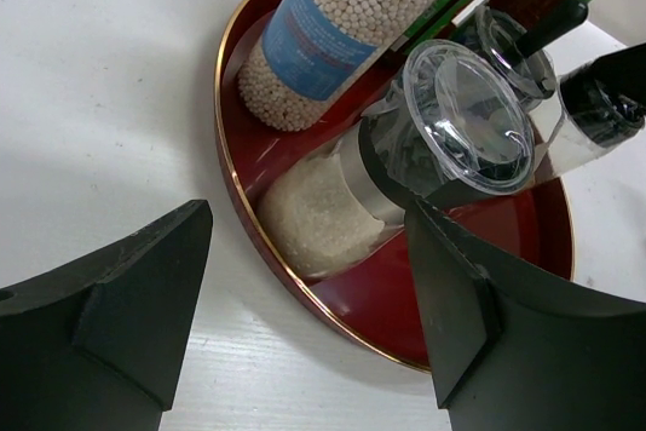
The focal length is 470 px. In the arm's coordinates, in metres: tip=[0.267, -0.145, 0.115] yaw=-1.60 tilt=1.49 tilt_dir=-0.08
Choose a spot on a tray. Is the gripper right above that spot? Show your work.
Tray: at (367, 303)
Where the gripper would land: (195, 296)
Gap right in the picture ≈ 0.097 m
Gap up in the picture ≈ 0.012 m
Picture right, in the arm's axes = (cos(yaw), sin(yaw)) = (cos(-1.60), sin(-1.60)) = (-0.029, -1.000)
Picture up, in the arm's axes = (-sin(yaw), cos(yaw)) = (1.000, -0.029)
Move = gap right × picture right + gap up × picture up = 0.097 × (-0.029, -1.000) + 0.012 × (1.000, -0.029) = (0.009, -0.097) m
Target = tip + move = (0.267, -0.145) + (0.009, -0.097) = (0.276, -0.242) m
Distance to move = √(0.009² + (-0.097)²) = 0.097 m
Lined up (within 0.02 m)? 0.097 ≥ 0.02, so no
